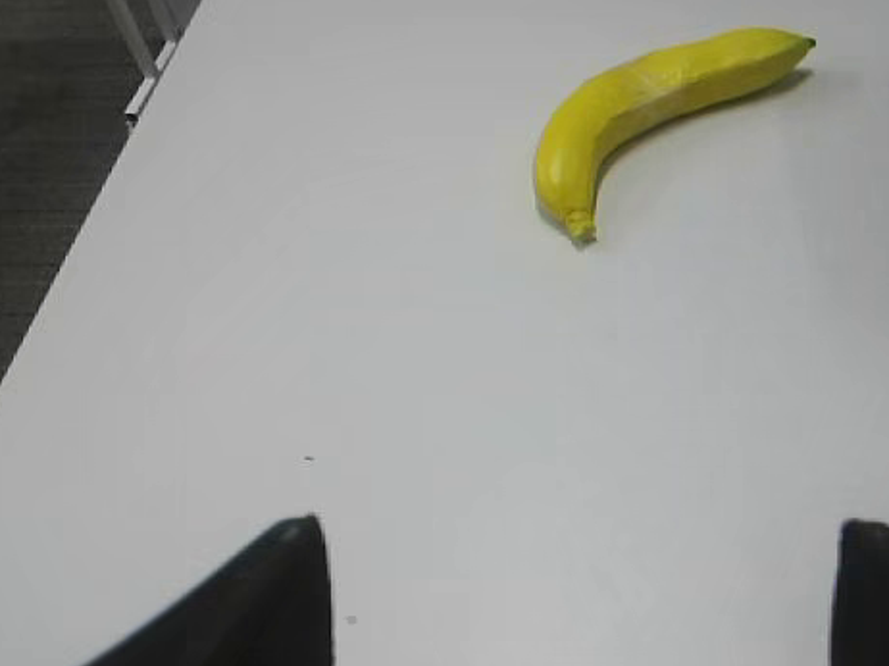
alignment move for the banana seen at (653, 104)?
Right by 4.6 centimetres, up by 0.6 centimetres

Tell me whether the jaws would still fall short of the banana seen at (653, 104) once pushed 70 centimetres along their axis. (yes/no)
No

